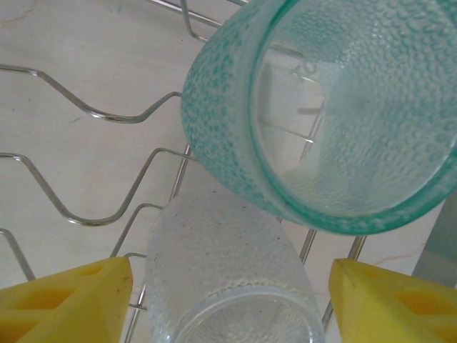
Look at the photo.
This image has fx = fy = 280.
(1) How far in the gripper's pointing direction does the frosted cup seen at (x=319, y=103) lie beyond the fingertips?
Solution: 0.111 m.
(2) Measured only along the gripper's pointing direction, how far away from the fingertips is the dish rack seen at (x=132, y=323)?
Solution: 0.052 m.
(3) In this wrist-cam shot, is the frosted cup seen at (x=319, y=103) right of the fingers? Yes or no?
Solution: Yes.
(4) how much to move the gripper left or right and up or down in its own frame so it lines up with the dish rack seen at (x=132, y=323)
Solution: Left 0.066 m, down 0.104 m.
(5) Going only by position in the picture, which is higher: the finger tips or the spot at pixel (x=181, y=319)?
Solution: The finger tips.
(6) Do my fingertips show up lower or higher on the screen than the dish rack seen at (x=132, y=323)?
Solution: Higher.
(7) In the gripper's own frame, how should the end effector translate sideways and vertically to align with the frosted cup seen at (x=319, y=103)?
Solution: Right 0.057 m, up 0.030 m.
